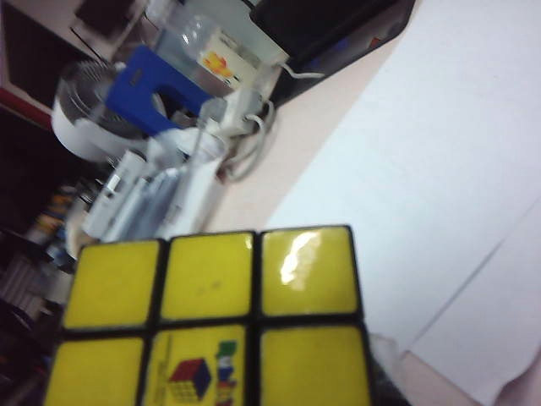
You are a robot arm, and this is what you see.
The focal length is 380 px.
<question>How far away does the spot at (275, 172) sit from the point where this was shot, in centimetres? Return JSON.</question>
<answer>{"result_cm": 43}</answer>
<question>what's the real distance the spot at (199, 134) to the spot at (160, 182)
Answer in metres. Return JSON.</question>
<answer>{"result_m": 0.10}</answer>
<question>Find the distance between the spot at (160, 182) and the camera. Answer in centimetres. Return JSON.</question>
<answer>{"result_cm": 61}</answer>
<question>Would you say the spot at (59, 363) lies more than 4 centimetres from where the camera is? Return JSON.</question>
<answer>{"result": true}</answer>
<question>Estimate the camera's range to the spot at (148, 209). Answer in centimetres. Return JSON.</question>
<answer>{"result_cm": 61}</answer>
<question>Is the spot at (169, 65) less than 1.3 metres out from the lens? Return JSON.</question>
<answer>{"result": true}</answer>
